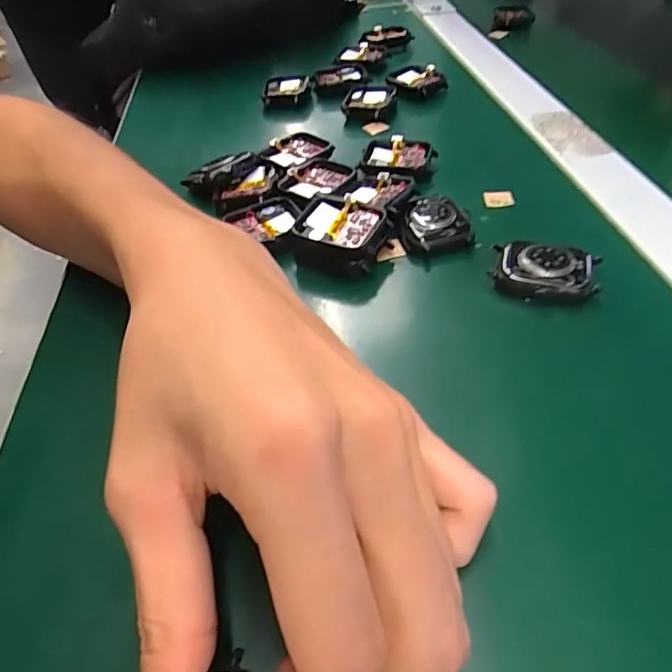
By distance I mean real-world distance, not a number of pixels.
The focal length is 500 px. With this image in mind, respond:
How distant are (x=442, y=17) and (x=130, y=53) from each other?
1.072ft

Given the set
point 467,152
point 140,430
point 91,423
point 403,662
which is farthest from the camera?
point 467,152

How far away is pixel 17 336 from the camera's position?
54.43 inches

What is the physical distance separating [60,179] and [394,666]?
0.23 metres

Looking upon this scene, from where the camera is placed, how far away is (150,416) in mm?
131

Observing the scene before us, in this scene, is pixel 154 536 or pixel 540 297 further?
pixel 540 297

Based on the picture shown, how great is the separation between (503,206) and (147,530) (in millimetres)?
251

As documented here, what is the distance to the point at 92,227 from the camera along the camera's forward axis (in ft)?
0.68

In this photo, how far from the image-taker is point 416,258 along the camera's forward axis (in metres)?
0.26

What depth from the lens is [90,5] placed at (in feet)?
2.58

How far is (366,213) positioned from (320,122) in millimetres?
167

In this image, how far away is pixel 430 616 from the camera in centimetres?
10.8

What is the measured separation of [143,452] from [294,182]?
0.728 ft

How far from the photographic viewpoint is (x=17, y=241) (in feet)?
5.46

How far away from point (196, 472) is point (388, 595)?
0.189 ft

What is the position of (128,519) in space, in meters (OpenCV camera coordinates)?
(-0.053, 0.047, 0.128)

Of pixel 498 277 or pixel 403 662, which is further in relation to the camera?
pixel 498 277

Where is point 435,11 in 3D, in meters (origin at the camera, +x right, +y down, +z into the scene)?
(0.107, -0.351, 0.545)

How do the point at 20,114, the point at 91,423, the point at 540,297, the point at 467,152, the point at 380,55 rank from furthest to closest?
the point at 380,55, the point at 467,152, the point at 20,114, the point at 540,297, the point at 91,423

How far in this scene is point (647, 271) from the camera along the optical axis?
0.780ft

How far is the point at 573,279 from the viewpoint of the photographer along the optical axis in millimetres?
226

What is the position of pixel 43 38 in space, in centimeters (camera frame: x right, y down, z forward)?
(-50.1, -51.1, 87.2)
